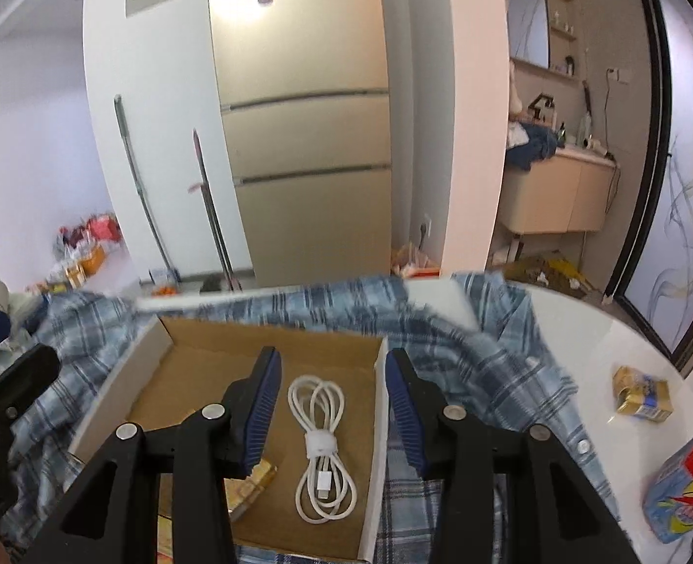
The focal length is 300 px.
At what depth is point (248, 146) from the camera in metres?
0.821

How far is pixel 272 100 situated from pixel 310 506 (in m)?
0.923

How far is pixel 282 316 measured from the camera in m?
0.338

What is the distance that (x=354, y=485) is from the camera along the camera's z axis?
0.563 ft

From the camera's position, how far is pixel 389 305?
0.342m

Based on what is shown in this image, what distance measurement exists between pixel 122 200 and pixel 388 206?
143.8 centimetres

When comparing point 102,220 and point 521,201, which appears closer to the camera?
point 521,201

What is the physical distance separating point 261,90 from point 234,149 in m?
0.204

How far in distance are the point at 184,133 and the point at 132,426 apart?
4.986ft

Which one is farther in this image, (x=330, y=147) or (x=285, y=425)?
(x=330, y=147)

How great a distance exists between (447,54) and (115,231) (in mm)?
2975

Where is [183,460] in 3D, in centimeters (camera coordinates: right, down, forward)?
(-3.7, 4.2, 5.3)

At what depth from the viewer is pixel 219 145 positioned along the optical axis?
1.235 m

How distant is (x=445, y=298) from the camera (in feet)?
1.174

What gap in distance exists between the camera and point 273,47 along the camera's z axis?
64.9 centimetres

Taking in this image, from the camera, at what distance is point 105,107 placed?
972 mm

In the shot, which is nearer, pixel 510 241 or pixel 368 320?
pixel 368 320

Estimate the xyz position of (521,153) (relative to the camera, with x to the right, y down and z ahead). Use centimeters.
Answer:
(69.3, -49.6, 95.8)

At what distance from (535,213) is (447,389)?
1237 millimetres

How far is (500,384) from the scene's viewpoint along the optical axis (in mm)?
198

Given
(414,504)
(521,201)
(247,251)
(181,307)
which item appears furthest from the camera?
(247,251)

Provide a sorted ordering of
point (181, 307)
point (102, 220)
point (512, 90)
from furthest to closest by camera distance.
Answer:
point (102, 220), point (512, 90), point (181, 307)

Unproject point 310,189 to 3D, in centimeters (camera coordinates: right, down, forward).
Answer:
(-11.2, -29.4, 92.5)
